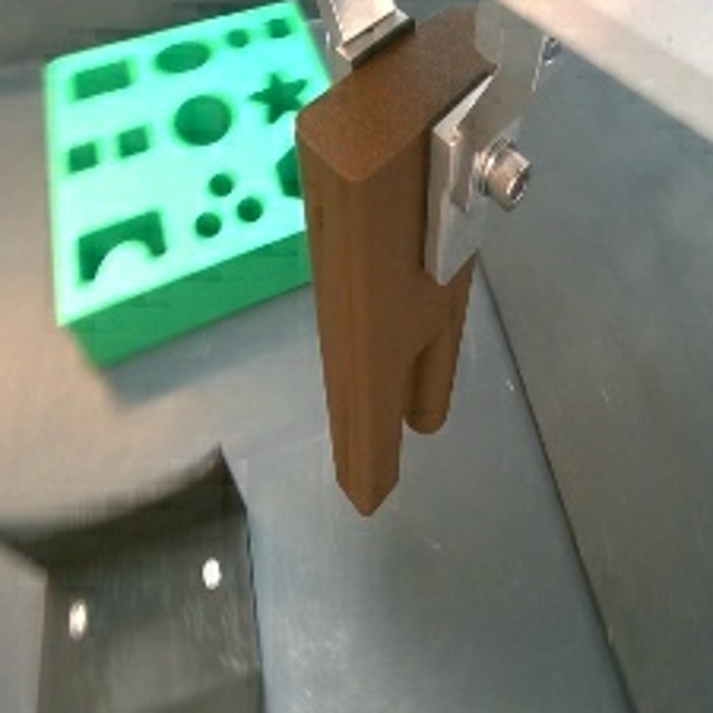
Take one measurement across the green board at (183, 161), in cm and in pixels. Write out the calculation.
True size ~ 22.9 cm
Endpoints: (154, 36), (220, 314)
Size in pixels = sqrt((220 - 154)**2 + (314 - 36)**2) = 286 px
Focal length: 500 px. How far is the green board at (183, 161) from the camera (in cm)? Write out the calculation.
Distance from the camera = focal length * true size / size in pixels = 500 * 22.9 / 286 = 40.0 cm
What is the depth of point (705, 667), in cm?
26.0
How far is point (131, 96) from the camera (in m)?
0.426
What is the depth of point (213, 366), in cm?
37.2
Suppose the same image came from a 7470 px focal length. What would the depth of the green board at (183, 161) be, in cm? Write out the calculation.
Distance from the camera = focal length * true size / size in pixels = 7470 * 22.9 / 286 = 598.1 cm
